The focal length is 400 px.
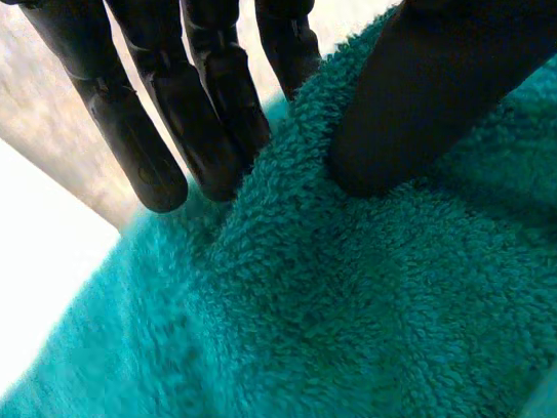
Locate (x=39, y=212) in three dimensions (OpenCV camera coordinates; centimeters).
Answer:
(-26.9, 0.4, 44.4)

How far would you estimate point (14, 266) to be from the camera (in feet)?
1.238

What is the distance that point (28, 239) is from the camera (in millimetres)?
407

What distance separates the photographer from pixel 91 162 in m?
0.514

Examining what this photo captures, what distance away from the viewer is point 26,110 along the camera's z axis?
0.477 meters

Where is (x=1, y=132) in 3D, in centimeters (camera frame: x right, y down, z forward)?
(-33.7, -9.3, 47.7)

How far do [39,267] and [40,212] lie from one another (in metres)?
0.081

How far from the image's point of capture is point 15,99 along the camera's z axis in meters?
0.471

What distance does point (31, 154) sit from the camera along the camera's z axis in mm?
493

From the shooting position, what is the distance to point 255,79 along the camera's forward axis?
1.742ft

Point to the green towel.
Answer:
(352, 314)

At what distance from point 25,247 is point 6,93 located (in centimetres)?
20.1

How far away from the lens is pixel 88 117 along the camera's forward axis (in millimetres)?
496
